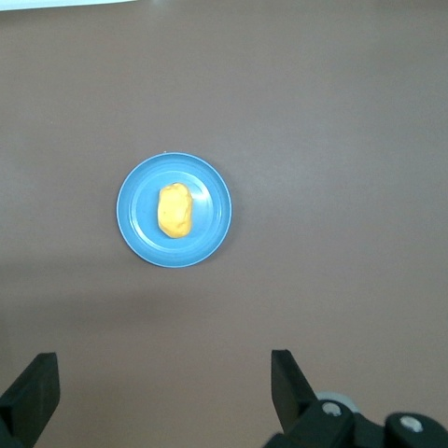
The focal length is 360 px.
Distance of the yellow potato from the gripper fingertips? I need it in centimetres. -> approximately 43.4 cm
